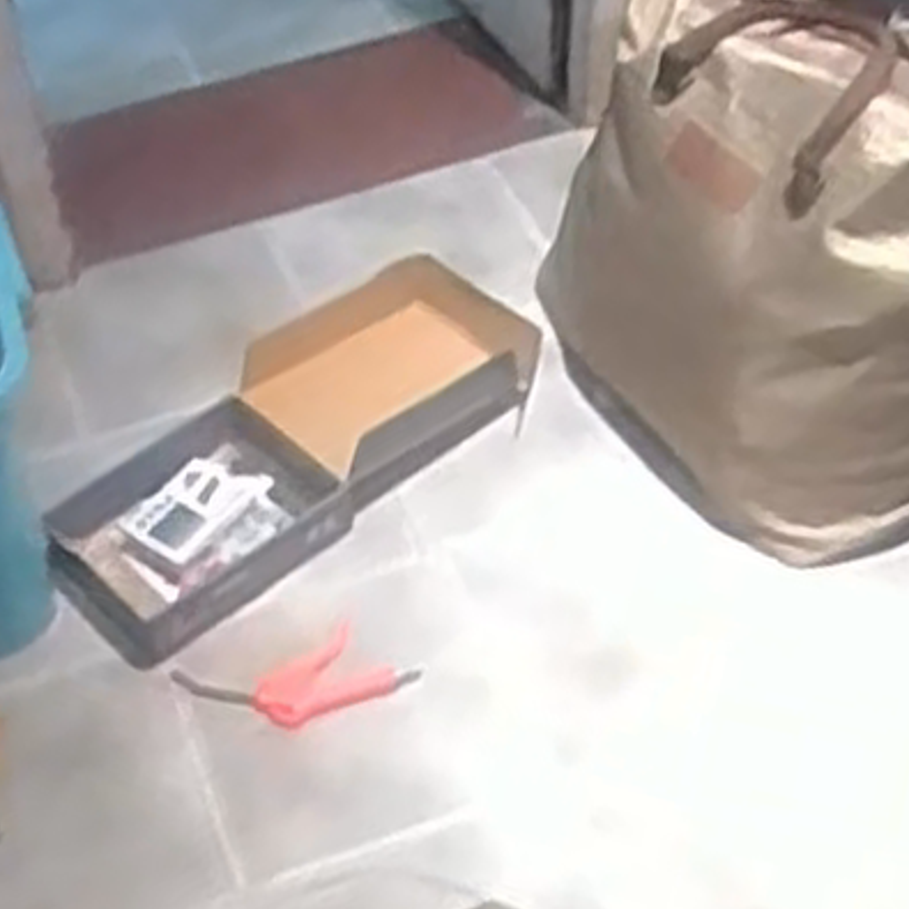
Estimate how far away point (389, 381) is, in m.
1.836
